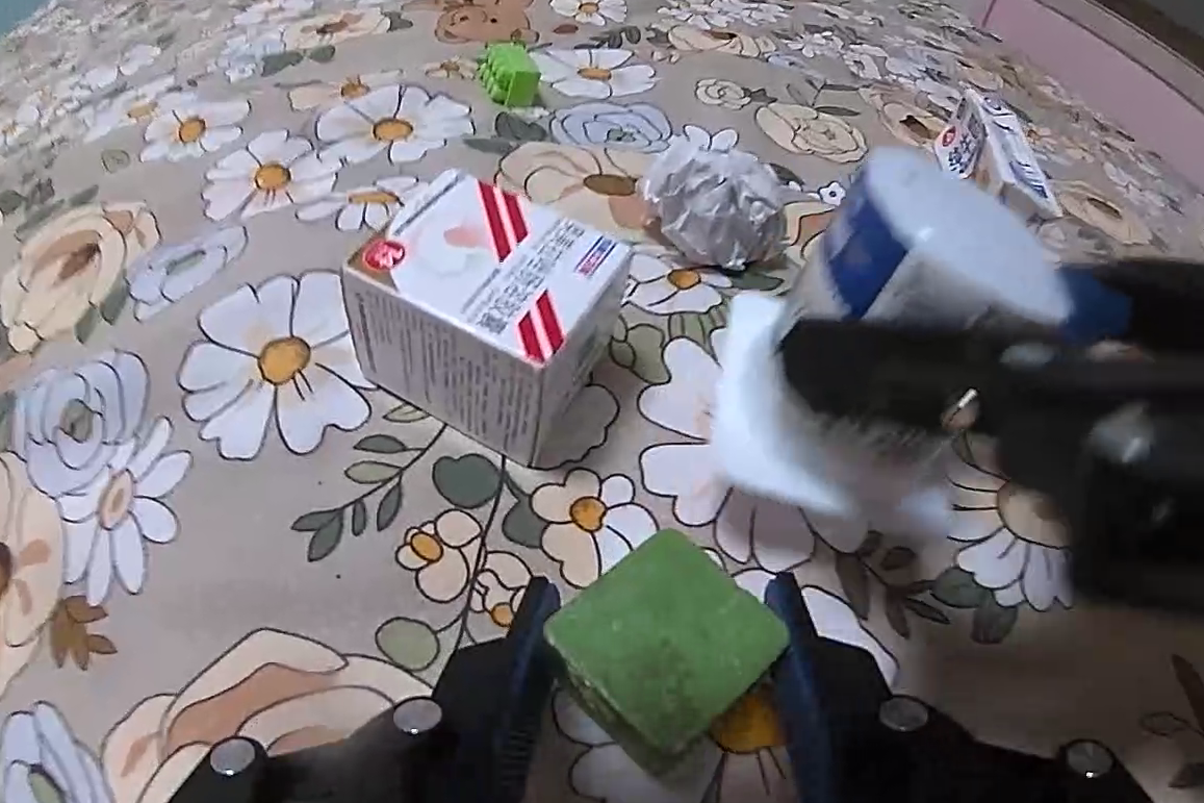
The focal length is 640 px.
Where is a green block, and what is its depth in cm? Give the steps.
Pixel: (662, 641)
Endpoints: (598, 579), (727, 710)
Apparent size = √((727 - 598)² + (710 - 579)²) = 184 px
Actual size ≈ 2.9 cm
Depth = focal length × actual size / apparent size = 640 × 2.9 / 184 = 10.1 cm
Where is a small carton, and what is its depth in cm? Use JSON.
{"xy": [483, 307], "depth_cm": 12.8}
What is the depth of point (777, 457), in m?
0.138
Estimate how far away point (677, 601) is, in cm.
10.1
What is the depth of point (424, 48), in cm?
32.7
